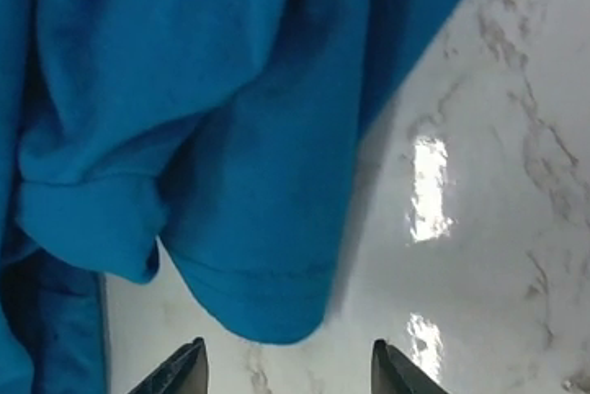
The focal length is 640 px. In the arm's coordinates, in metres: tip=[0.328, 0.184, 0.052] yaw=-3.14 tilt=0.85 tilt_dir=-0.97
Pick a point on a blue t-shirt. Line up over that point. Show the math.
Blue t-shirt: pixel (105, 92)
Where the gripper would land: (365, 320)
Error right in the image ≈ -0.051 m
Error up in the image ≈ 0.063 m
Image right, in the arm's axes = (cos(yaw), sin(yaw)) = (cos(-3.14), sin(-3.14)) = (-1.000, -0.002)
Image up, in the arm's axes = (-sin(yaw), cos(yaw)) = (0.002, -1.000)
Move = error right × image right + error up × image up = -0.051 × (-1.000, -0.002) + 0.063 × (0.002, -1.000) = (0.051, -0.063) m
Target = tip + move = (0.328, 0.184) + (0.051, -0.063) = (0.379, 0.121) m
Distance to move = √(0.051² + (-0.063)²) = 0.081 m
Already lined up (within 0.02 m)? 0.081 ≥ 0.02, so no
